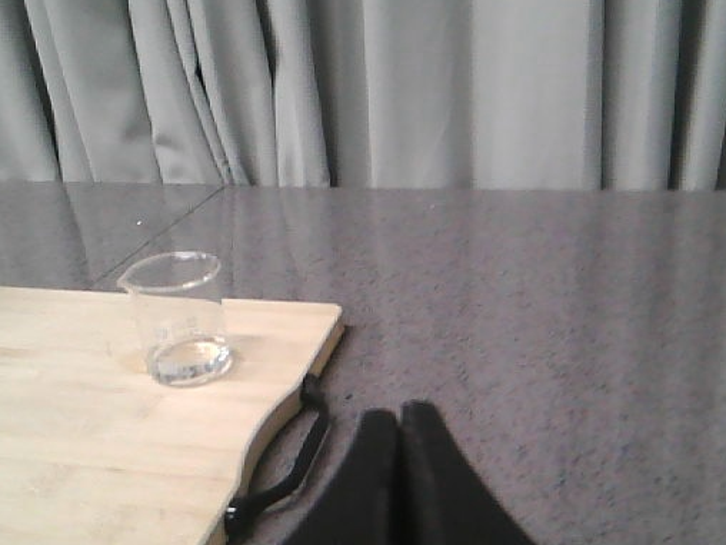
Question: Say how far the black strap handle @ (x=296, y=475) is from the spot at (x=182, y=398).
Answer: 87 millimeters

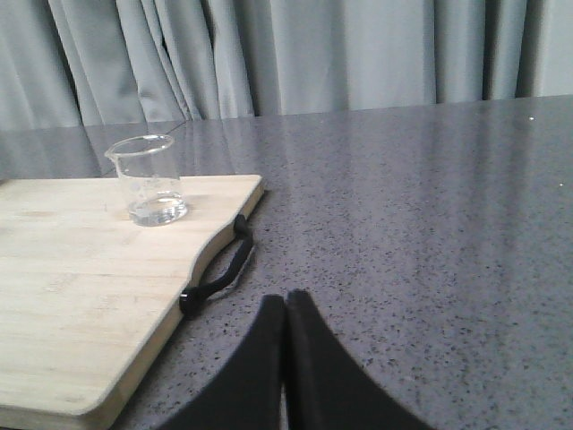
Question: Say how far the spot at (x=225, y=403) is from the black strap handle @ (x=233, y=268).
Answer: 215 millimeters

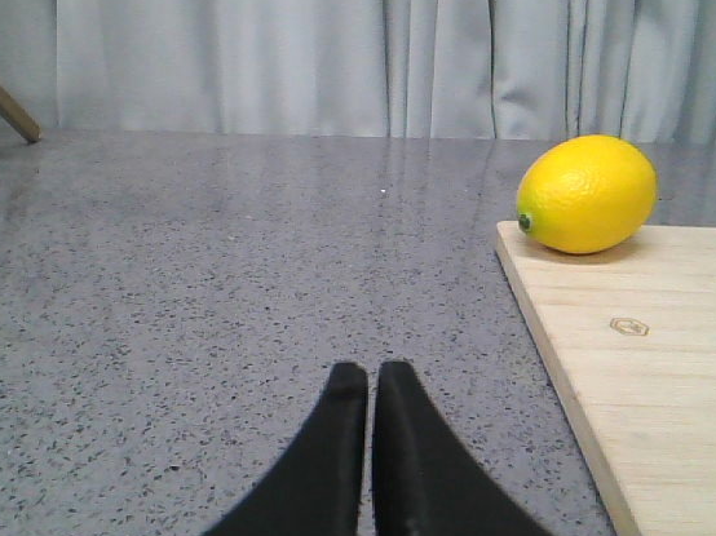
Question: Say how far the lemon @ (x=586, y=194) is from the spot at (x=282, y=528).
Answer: 312 millimeters

